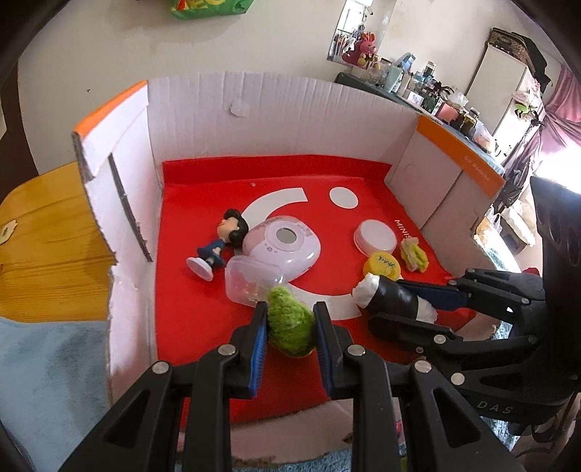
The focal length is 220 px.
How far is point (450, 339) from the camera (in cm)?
9.2
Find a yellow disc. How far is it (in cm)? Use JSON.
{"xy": [382, 263], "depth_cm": 16.4}
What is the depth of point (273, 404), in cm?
10.0
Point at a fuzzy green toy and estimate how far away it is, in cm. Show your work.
Position in the image: (291, 321)
Endpoints: (268, 322), (314, 321)
Span in pixels = sqrt((314 - 268)^2 + (322 - 321)^2) = 46 px
Actual span: about 2.2 cm
Depth = focal length * actual span / span in pixels = 220 * 2.2 / 46 = 10.5 cm
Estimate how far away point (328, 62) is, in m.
0.85
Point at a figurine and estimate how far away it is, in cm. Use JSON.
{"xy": [232, 228], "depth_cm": 14.9}
